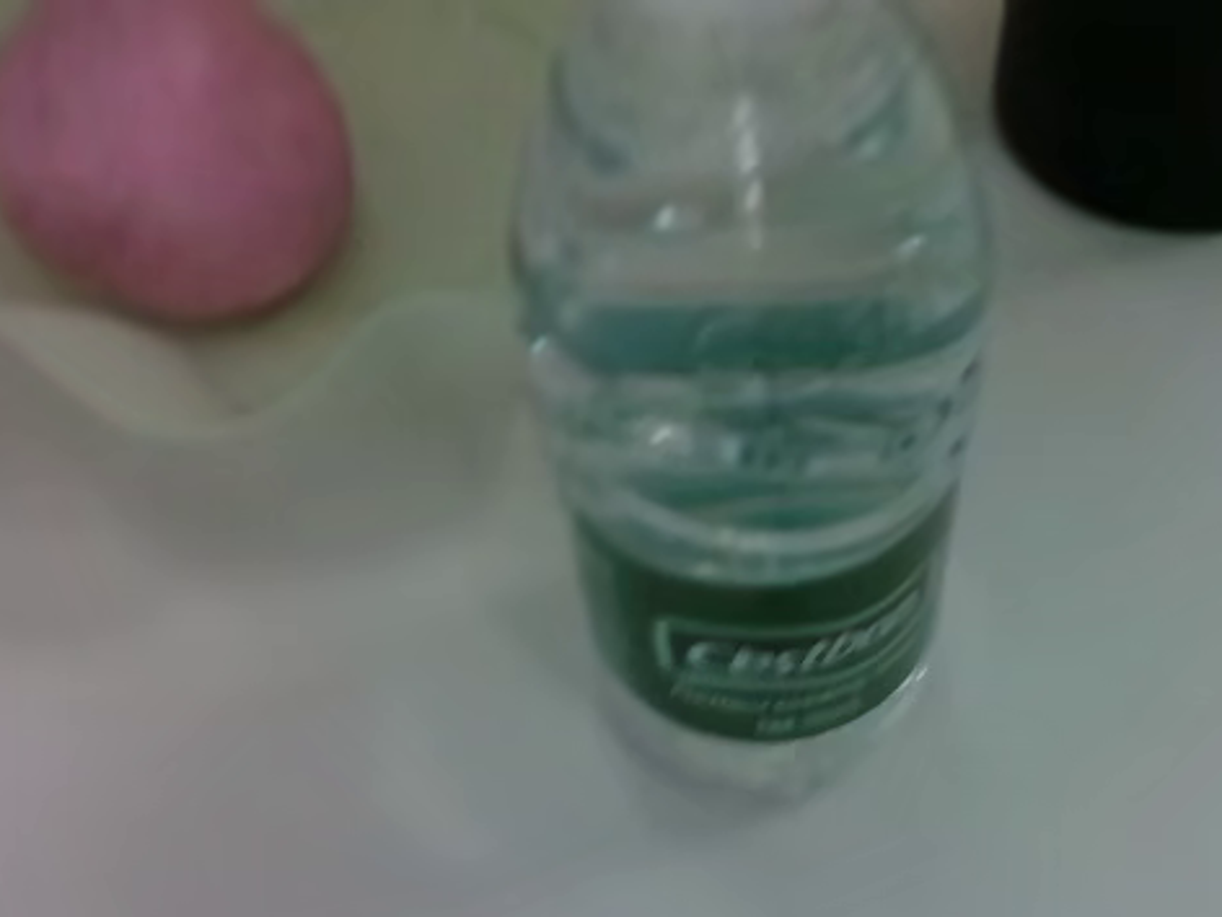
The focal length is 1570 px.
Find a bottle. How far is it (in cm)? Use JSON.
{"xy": [752, 239], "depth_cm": 17.4}
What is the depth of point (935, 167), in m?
0.179
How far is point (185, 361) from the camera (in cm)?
31.1
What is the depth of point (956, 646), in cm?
29.2
